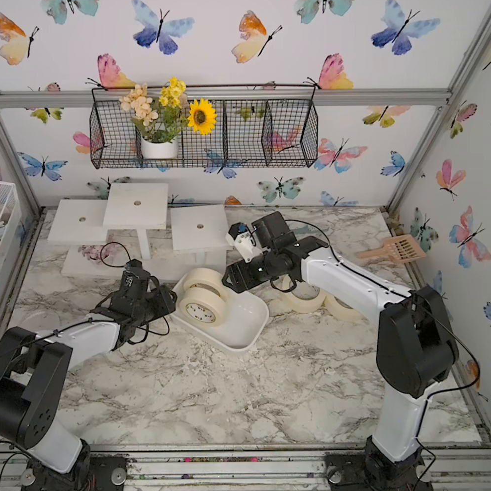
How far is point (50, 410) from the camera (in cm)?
48.0
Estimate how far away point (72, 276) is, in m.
1.07
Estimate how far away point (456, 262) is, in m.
0.96
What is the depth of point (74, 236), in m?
0.96
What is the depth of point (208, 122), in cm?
84.1
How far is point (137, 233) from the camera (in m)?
1.00
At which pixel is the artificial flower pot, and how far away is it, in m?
(159, 130), 0.947 m
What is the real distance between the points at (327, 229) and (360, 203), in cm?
18.7
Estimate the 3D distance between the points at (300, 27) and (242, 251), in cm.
52.4
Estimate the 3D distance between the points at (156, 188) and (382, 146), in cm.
66.8
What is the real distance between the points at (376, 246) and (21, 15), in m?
1.11
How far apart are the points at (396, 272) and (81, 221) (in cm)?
89.6
